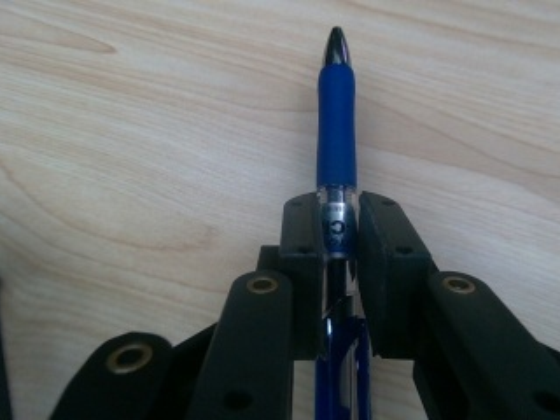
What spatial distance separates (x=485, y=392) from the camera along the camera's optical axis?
0.048 m

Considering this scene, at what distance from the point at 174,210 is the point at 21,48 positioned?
0.352 ft

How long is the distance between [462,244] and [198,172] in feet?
0.305

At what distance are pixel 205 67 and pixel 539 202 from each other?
0.433 feet

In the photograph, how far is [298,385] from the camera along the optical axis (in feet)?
0.303

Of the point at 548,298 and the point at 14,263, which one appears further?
the point at 14,263

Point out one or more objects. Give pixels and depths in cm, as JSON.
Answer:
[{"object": "blue pen", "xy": [335, 112], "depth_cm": 10.6}]

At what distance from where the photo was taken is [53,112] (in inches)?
6.08

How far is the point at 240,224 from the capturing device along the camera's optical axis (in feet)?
0.426

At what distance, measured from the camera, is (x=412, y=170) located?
129 millimetres

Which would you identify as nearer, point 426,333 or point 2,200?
point 426,333

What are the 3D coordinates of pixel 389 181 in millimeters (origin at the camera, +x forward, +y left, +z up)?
(129, -38, 10)

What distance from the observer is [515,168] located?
0.411 feet

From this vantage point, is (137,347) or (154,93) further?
(154,93)

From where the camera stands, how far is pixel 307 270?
76 mm

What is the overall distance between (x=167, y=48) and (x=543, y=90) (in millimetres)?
147

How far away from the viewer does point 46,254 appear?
13.4 cm

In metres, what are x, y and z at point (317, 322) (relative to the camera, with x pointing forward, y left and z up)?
(0.076, -0.008, -0.023)
